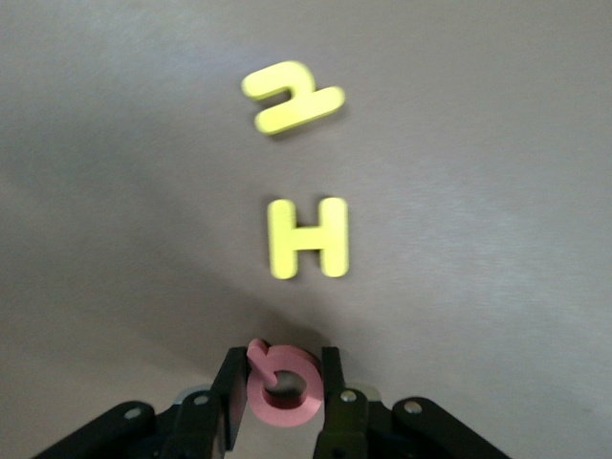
does the camera sit more than 9.9 centimetres from the point at column 493, row 201
Return a boolean. -> true
How long would a straight line from the point at column 89, row 108 to the point at column 493, row 201 be, in centimeters? No need to be exact. Just the number. -> 17
Is the distance from the camera to the point at column 597, row 140 smaller than the distance from the camera to the point at column 135, row 417? Return a boolean. -> false
Work out how far the point at column 513, row 102 is from the camera's viewpoint. (Unit: centimeters) No need to be exact. Just the number. -> 15
